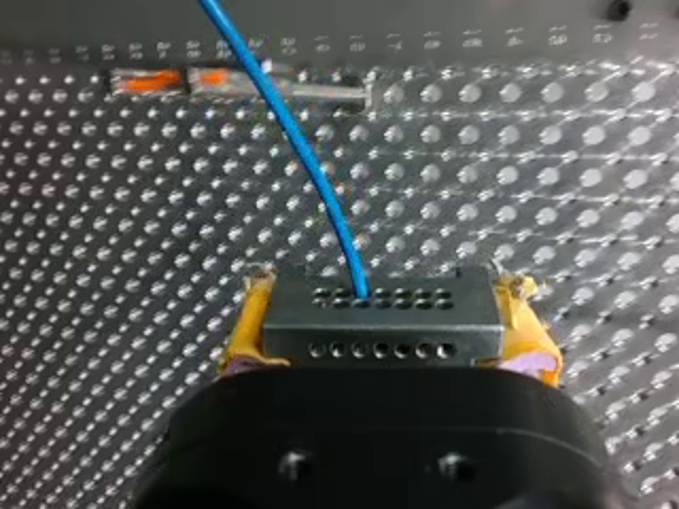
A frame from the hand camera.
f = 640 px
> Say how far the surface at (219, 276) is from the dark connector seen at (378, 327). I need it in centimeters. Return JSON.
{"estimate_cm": 29.9}
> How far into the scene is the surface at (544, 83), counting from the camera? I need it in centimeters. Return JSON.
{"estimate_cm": 30.3}
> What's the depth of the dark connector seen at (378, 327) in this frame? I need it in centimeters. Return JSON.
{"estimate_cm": 11.0}
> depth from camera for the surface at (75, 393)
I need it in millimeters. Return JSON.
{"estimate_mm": 468}
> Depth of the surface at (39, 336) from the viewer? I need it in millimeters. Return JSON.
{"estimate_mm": 468}
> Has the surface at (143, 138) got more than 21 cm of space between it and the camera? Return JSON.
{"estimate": true}
